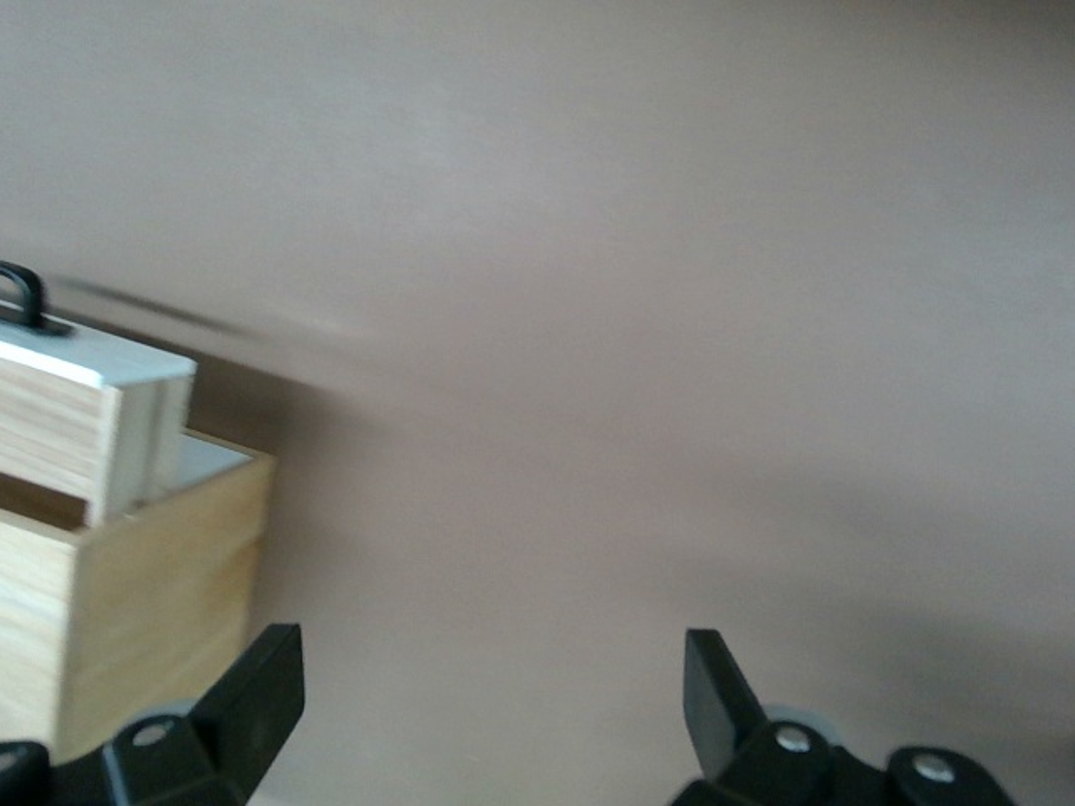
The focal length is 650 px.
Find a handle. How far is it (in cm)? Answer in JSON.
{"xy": [27, 314], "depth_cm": 39.8}
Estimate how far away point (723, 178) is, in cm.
46.1
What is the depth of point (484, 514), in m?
0.54
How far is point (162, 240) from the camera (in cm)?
54.0
